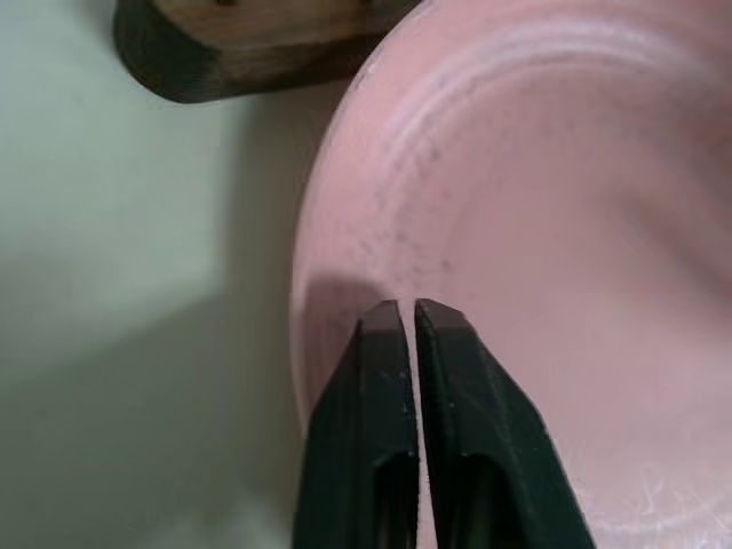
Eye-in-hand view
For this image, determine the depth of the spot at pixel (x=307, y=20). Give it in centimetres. 9.9 centimetres
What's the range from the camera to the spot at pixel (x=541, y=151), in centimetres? 13.9 centimetres
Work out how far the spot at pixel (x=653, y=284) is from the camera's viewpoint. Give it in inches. 5.4 inches
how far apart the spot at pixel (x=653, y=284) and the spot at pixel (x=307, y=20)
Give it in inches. 4.8 inches
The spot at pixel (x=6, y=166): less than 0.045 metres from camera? no
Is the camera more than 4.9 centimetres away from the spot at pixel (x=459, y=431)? yes
